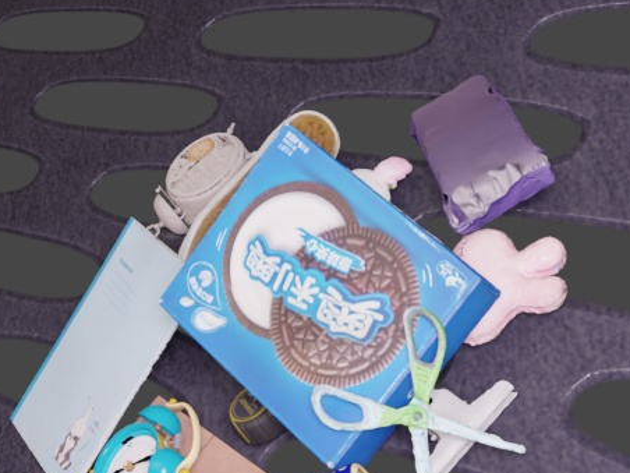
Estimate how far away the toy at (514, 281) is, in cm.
106.0
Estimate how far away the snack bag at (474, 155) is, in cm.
113.9
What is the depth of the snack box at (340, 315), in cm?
107.3
